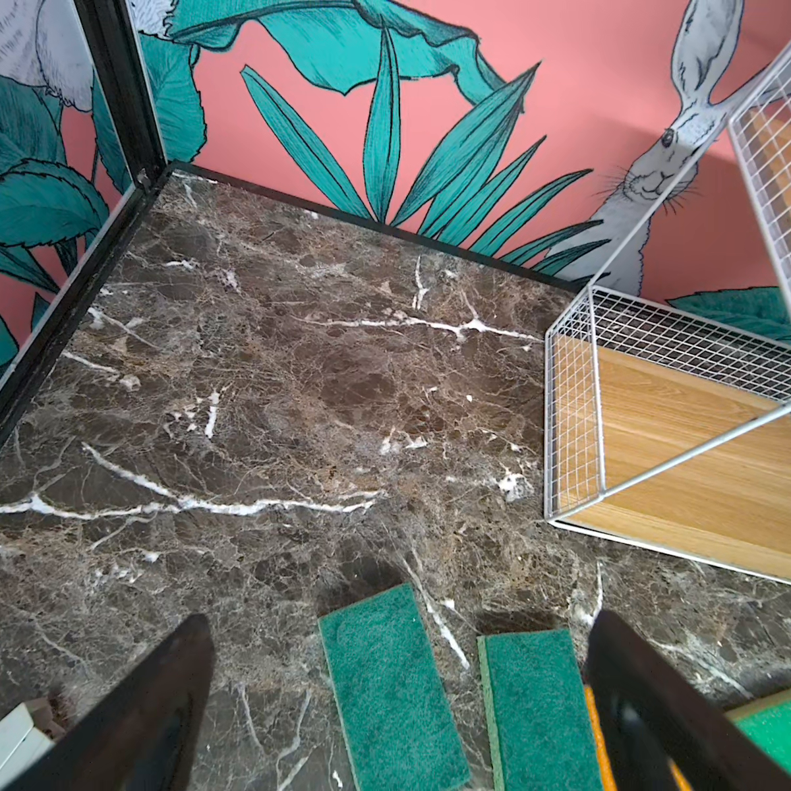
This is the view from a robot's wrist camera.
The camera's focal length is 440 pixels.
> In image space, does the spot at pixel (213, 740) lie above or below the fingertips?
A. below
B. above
A
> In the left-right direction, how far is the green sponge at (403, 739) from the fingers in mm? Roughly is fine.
7 mm to the right
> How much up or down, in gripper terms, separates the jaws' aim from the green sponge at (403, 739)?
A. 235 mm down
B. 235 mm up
A
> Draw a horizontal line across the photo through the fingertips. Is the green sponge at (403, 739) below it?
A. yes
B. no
A
